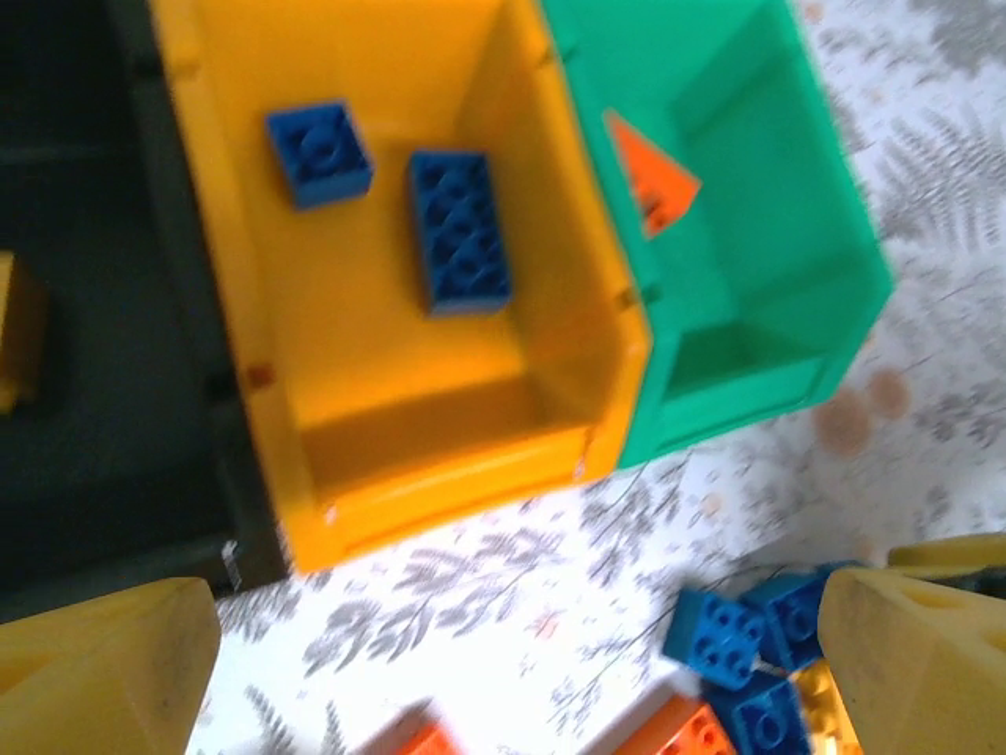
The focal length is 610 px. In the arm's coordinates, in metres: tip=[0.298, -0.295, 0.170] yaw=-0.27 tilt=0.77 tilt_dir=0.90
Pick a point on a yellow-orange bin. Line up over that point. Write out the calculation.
Yellow-orange bin: at (456, 456)
Going straight down, the gripper lands at: (375, 562)
Error right in the picture ≈ 0.020 m
Error up in the picture ≈ 0.036 m
Picture right, in the arm's axes = (cos(yaw), sin(yaw)) = (cos(-0.27), sin(-0.27)) = (0.964, -0.267)
Picture up, in the arm's axes = (-sin(yaw), cos(yaw)) = (0.267, 0.964)
Move = error right · picture right + error up · picture up = 0.020 · (0.964, -0.267) + 0.036 · (0.267, 0.964) = (0.029, 0.029) m
Target = tip + move = (0.298, -0.295) + (0.029, 0.029) = (0.327, -0.266) m
Length of the move = √(0.029² + 0.029²) = 0.041 m
Lined up before the move (within 0.02 m)? 0.041 ≥ 0.02, so no
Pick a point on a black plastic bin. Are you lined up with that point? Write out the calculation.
Black plastic bin: at (93, 441)
Going straight down, the gripper lands at: (375, 562)
Error right in the picture ≈ -0.097 m
Error up in the picture ≈ 0.043 m
Picture right, in the arm's axes = (cos(yaw), sin(yaw)) = (cos(-0.27), sin(-0.27)) = (0.964, -0.267)
Picture up, in the arm's axes = (-sin(yaw), cos(yaw)) = (0.267, 0.964)
Move = error right · picture right + error up · picture up = -0.097 · (0.964, -0.267) + 0.043 · (0.267, 0.964) = (-0.082, 0.067) m
Target = tip + move = (0.298, -0.295) + (-0.082, 0.067) = (0.216, -0.228) m
Length of the move = √((-0.082)² + 0.067²) = 0.106 m
Lined up (within 0.02 m)? 0.106 ≥ 0.02, so no
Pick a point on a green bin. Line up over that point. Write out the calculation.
Green bin: at (755, 315)
Going straight down, the gripper lands at: (375, 562)
Error right in the picture ≈ 0.176 m
Error up in the picture ≈ 0.112 m
Picture right, in the arm's axes = (cos(yaw), sin(yaw)) = (cos(-0.27), sin(-0.27)) = (0.964, -0.267)
Picture up, in the arm's axes = (-sin(yaw), cos(yaw)) = (0.267, 0.964)
Move = error right · picture right + error up · picture up = 0.176 · (0.964, -0.267) + 0.112 · (0.267, 0.964) = (0.200, 0.061) m
Target = tip + move = (0.298, -0.295) + (0.200, 0.061) = (0.498, -0.234) m
Length of the move = √(0.200² + 0.061²) = 0.209 m
Lined up before the move (within 0.02 m)? 0.209 ≥ 0.02, so no
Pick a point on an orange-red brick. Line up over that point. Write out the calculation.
Orange-red brick: at (651, 173)
Going straight down, the gripper lands at: (375, 562)
Error right in the picture ≈ 0.107 m
Error up in the picture ≈ 0.162 m
Picture right, in the arm's axes = (cos(yaw), sin(yaw)) = (cos(-0.27), sin(-0.27)) = (0.964, -0.267)
Picture up, in the arm's axes = (-sin(yaw), cos(yaw)) = (0.267, 0.964)
Move = error right · picture right + error up · picture up = 0.107 · (0.964, -0.267) + 0.162 · (0.267, 0.964) = (0.146, 0.128) m
Target = tip + move = (0.298, -0.295) + (0.146, 0.128) = (0.444, -0.167) m
Length of the move = √(0.146² + 0.128²) = 0.194 m
Lined up before the move (within 0.02 m)? 0.194 ≥ 0.02, so no
